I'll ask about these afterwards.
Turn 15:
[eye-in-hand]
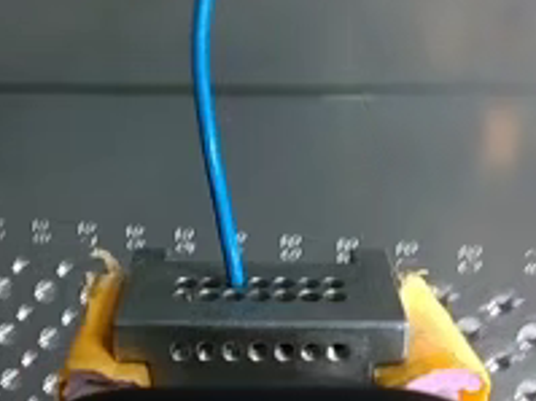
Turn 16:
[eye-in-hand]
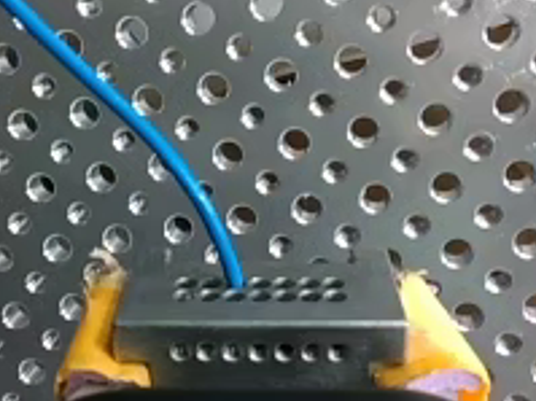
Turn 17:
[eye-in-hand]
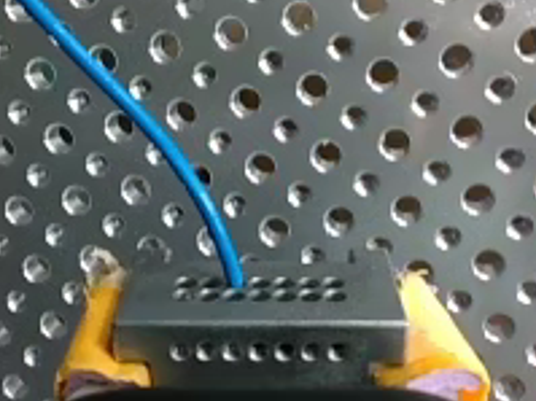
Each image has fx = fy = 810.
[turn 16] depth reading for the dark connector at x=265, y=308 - 121 mm
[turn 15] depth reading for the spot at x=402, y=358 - 119 mm
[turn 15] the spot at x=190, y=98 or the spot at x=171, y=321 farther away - the spot at x=190, y=98
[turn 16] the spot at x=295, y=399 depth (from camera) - 92 mm
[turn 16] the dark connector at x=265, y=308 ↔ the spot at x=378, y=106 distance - 119 mm
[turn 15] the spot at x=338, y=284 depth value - 127 mm
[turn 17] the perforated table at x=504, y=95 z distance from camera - 226 mm
